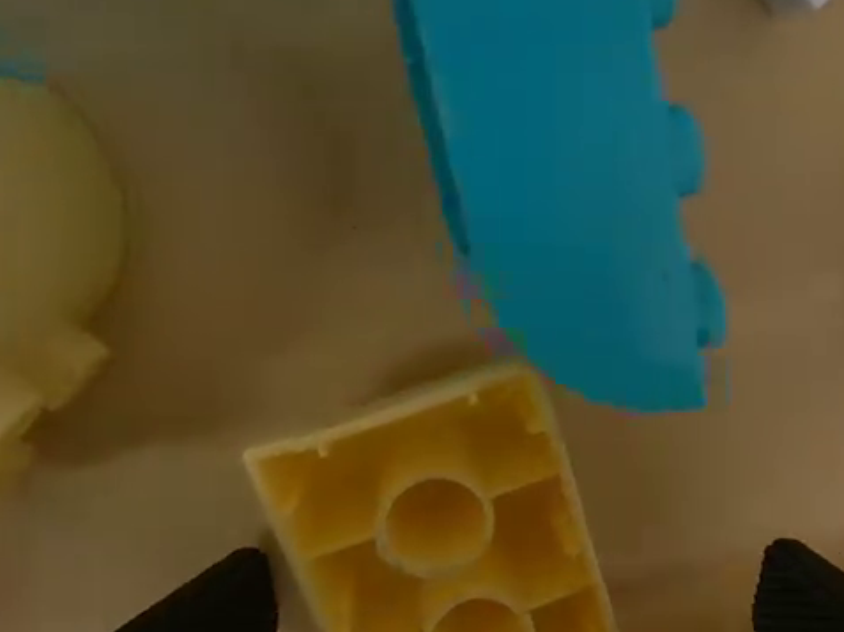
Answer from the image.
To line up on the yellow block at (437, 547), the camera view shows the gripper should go up.
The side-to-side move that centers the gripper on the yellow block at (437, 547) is 1 centimeter left.
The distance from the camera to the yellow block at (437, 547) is 8 centimeters.
